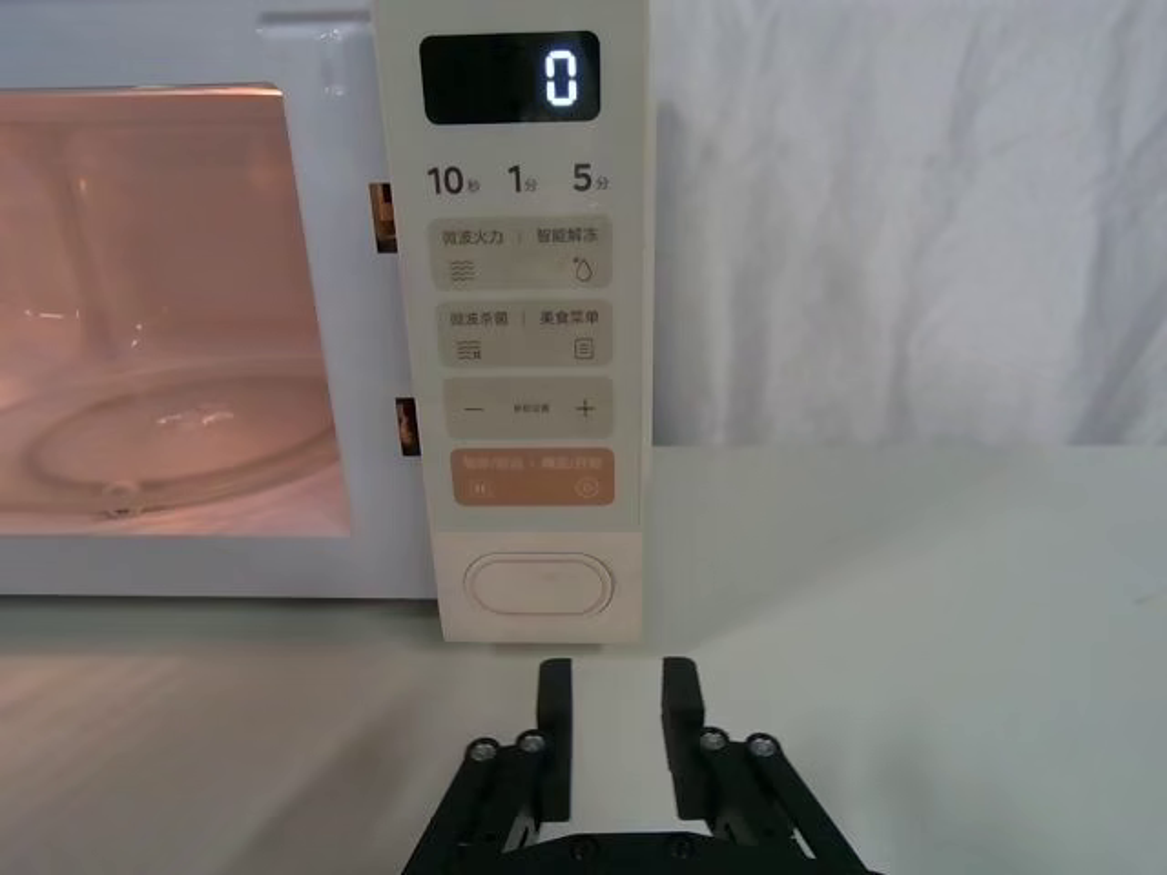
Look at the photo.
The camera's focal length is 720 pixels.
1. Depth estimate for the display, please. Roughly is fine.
21 centimetres
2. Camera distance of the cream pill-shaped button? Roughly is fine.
28 centimetres
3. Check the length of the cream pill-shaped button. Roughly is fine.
6 centimetres
